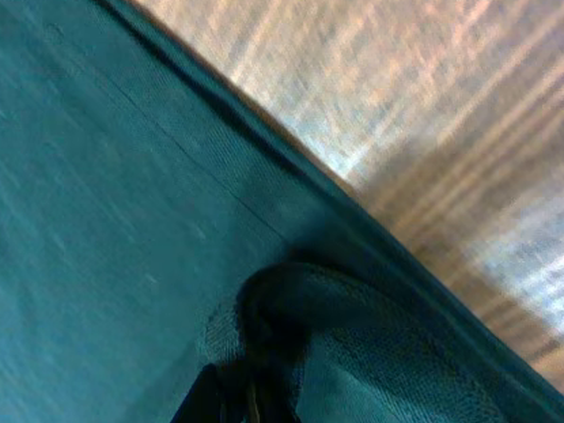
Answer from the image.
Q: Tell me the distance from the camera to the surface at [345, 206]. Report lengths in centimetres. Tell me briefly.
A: 10.0 cm, roughly.
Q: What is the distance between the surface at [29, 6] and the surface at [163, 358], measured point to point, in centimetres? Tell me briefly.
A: About 12.2 cm, straight-line.
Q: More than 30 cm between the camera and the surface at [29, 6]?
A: no
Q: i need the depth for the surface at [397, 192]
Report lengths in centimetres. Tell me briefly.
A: 9.5 cm.
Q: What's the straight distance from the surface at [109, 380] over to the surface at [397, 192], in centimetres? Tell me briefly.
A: It comes to 14.9 cm.
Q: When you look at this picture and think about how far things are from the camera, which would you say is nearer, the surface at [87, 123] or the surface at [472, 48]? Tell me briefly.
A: The surface at [472, 48] is closer to the camera.
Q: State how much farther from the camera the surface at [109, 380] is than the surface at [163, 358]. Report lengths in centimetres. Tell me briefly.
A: Roughly 2.6 cm farther from the camera.
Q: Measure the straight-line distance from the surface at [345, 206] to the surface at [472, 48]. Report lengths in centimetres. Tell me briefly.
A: Estimated: 3.8 cm.
